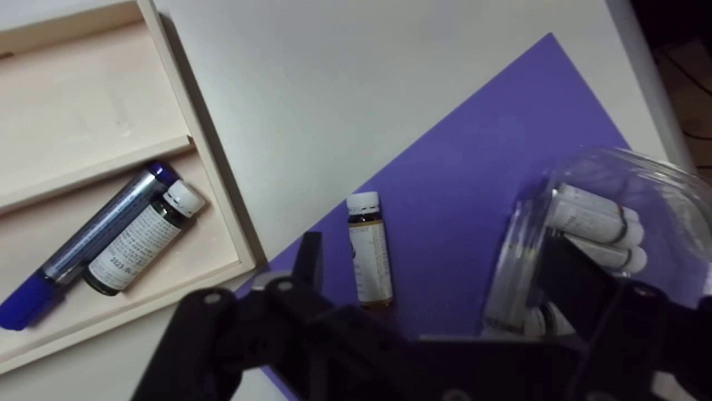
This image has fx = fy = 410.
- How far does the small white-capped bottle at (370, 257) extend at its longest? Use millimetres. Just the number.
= 75
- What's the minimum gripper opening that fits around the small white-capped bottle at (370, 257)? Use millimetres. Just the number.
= 23
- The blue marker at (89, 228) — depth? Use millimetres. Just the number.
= 240
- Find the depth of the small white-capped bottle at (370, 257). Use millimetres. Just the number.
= 271
